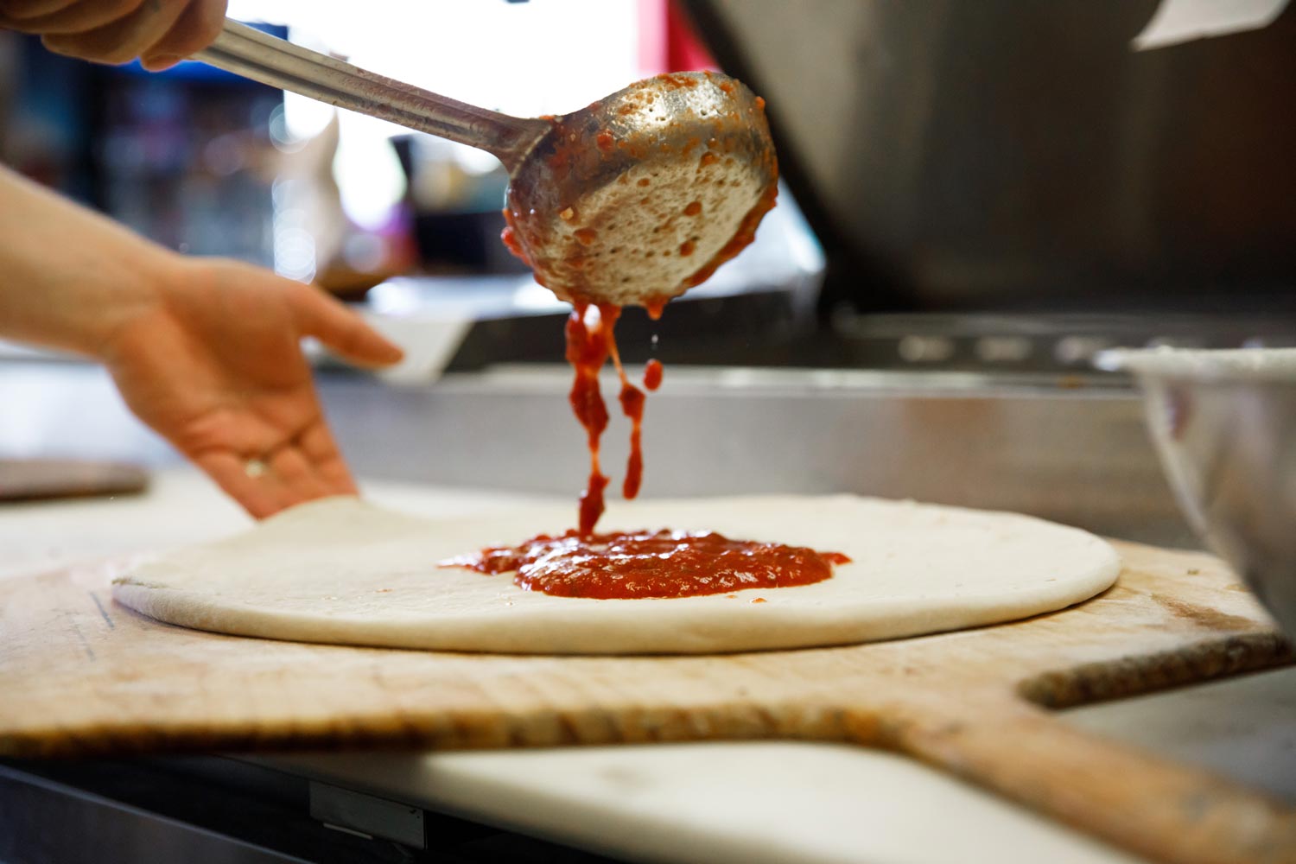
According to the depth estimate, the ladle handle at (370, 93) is 22.7 in from the camera.
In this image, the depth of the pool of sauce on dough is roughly 23.1 in.
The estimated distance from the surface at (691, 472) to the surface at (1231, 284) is 10.5 in.
